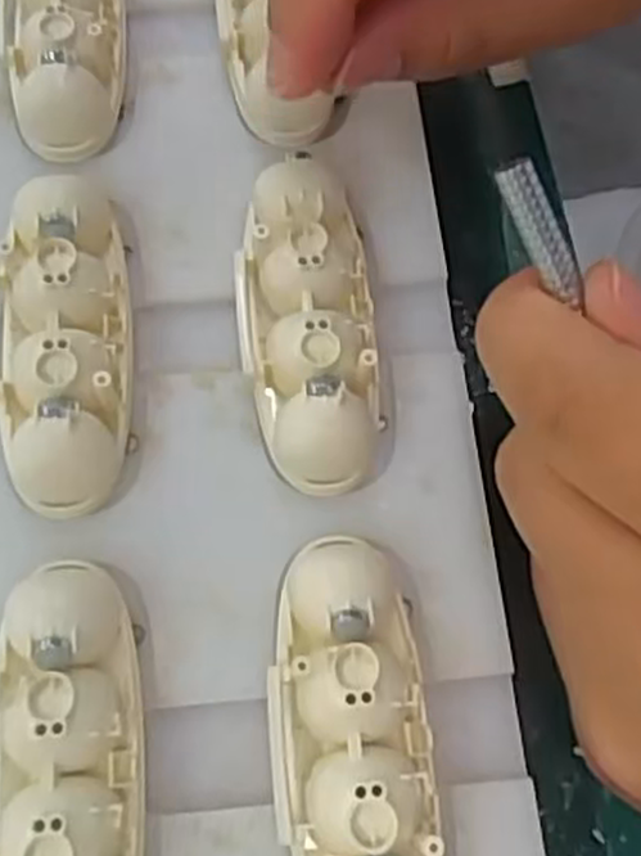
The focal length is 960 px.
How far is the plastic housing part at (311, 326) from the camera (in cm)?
17.8
